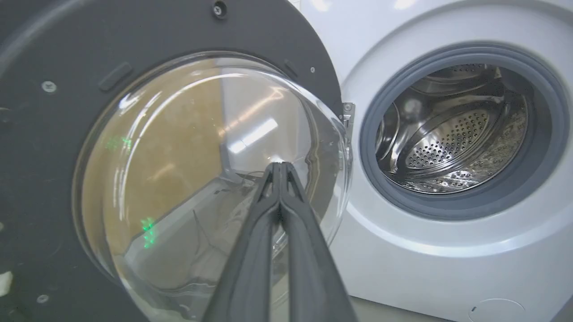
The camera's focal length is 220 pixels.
> Not the pixel distance, the real one: how far is the spot at [491, 199] from the spot at [518, 45], in cm? Format: JSON
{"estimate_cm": 28.1}
> For this image, determine the depth of the spot at [518, 45]. Report lengths in cm. Format: JSON
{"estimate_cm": 31.3}
> How far off is the spot at [188, 151] from the spot at [485, 129], in cm? Format: JSON
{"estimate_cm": 81.5}
> Between the spot at [47, 241] and the spot at [485, 129], which is nearer the lens? Format: JSON
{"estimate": "spot at [47, 241]"}
> I'm trying to tell which is farther from the camera, the spot at [220, 103] or the spot at [493, 130]. Format: JSON
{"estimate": "spot at [493, 130]"}
> Checking: how far is the spot at [493, 130] from the spot at [47, 241], in cm? Format: JSON
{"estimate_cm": 93.5}
> With the spot at [188, 151] as zero, what's the depth of the spot at [491, 199], in cm? Format: JSON
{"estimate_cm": 21.8}
